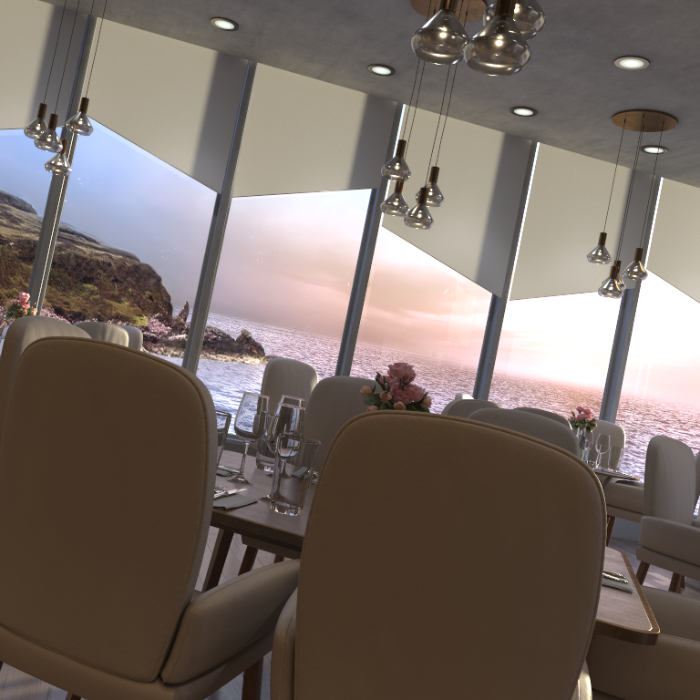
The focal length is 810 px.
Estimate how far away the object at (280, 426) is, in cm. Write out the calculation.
Opposite edges: (289, 396), (258, 464)
Physical size ≈ 18.8 cm
Apparent size = √((289 − 258)² + (464 − 396)²) = 75 px
Distance = focal length × physical size ÷ apparent size = 810 × 18.8 ÷ 75 = 203.0 cm
